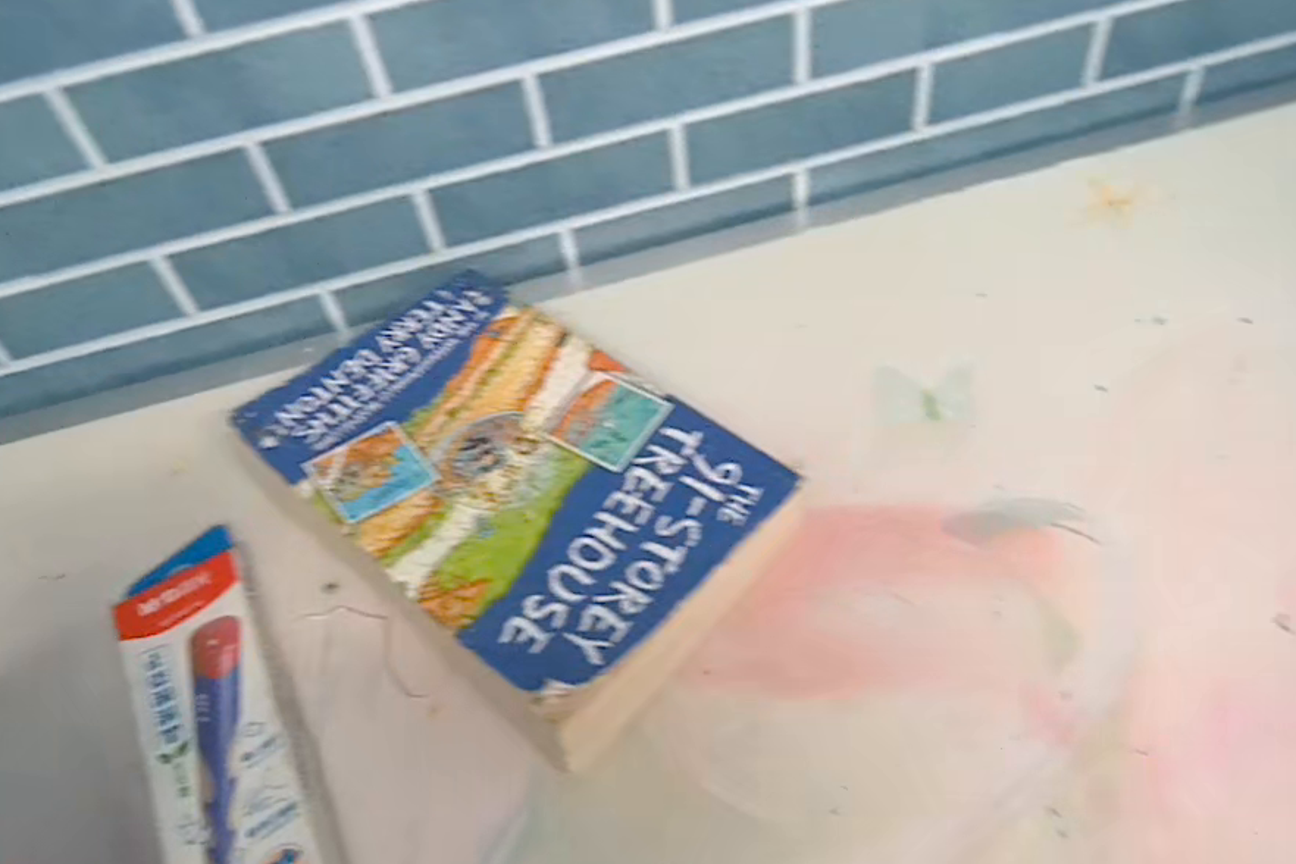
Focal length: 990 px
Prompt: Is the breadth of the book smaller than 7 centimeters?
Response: No.

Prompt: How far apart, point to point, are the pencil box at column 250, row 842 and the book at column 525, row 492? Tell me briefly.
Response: 14.0 centimeters

